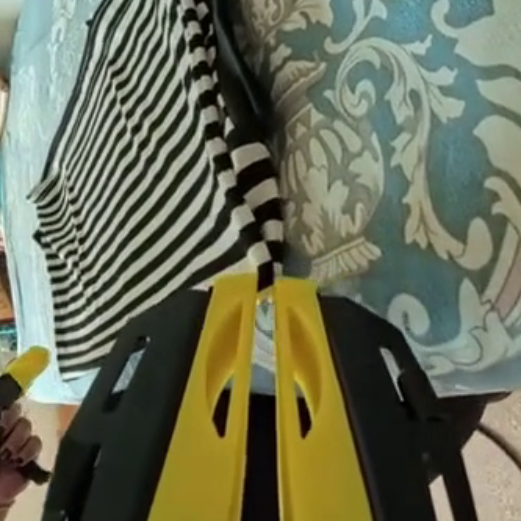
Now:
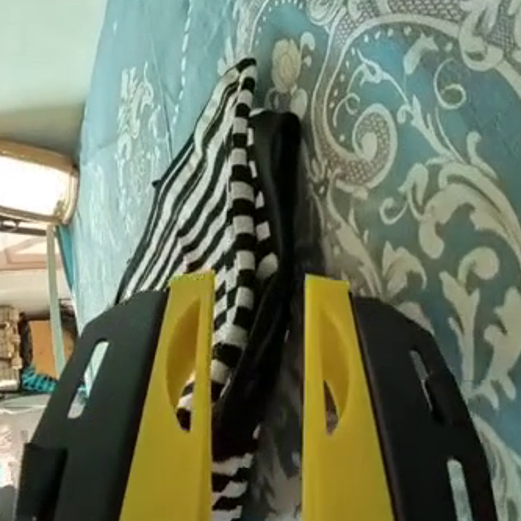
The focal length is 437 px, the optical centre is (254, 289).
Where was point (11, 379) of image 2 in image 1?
out of view
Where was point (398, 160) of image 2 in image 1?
out of view
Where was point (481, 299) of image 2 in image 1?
out of view
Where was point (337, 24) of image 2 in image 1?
out of view
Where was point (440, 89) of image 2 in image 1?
out of view
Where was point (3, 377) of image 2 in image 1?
out of view
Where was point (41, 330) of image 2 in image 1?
out of view
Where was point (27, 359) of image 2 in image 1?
out of view
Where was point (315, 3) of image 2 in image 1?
out of view
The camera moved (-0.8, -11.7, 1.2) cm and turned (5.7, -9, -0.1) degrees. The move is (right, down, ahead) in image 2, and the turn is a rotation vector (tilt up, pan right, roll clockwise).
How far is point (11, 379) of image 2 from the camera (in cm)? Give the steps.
In image 1: out of view, so can't triangulate
Estimated depth ~ 226.2 cm
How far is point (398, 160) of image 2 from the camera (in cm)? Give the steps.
In image 1: out of view, so can't triangulate
Estimated depth ~ 15.7 cm
